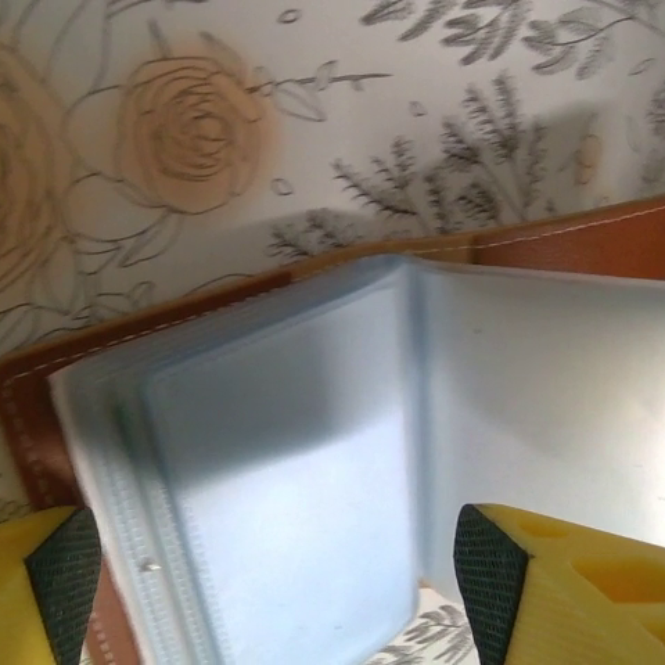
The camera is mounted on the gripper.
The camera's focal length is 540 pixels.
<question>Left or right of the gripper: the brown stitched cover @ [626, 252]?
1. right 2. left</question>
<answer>1.</answer>
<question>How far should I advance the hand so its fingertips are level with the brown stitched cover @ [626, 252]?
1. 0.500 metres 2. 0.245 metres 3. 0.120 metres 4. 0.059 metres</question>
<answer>4.</answer>
